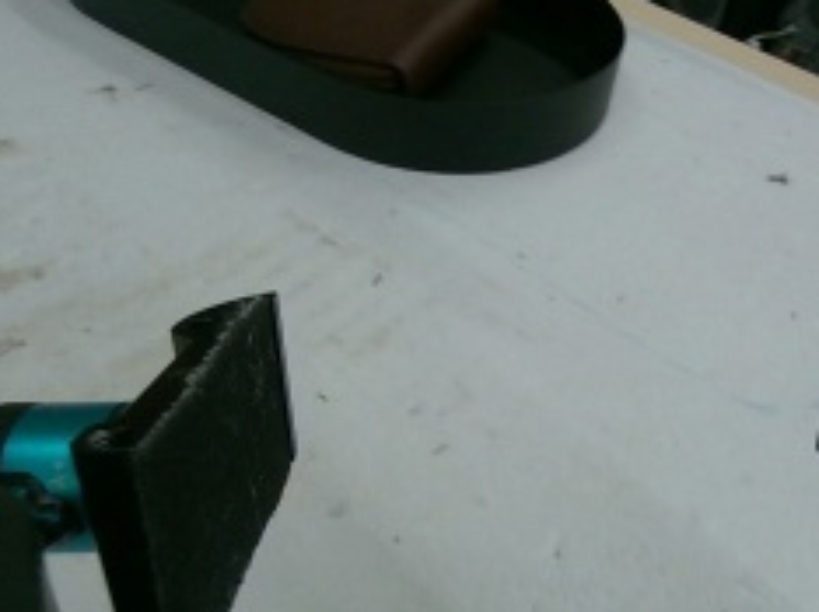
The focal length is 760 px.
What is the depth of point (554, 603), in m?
0.18
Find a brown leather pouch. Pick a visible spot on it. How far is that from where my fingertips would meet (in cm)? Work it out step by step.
Where the fingertips would meet: at (556, 425), depth ≈ 11.2 cm
Brown leather pouch: at (379, 22), depth ≈ 30.8 cm
Ahead = object depth - fingertip depth = 30.8 - 11.2 = 19.6 cm
Right of the fingertips ≈ -5.6 cm
Down from the fingertips ≈ -15.2 cm
Total distance = √(ahead² + right² + down²) = √(19.6² + (-5.6)² + (-15.2)²) = 25.4 cm
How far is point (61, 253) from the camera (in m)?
0.24
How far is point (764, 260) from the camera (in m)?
0.28
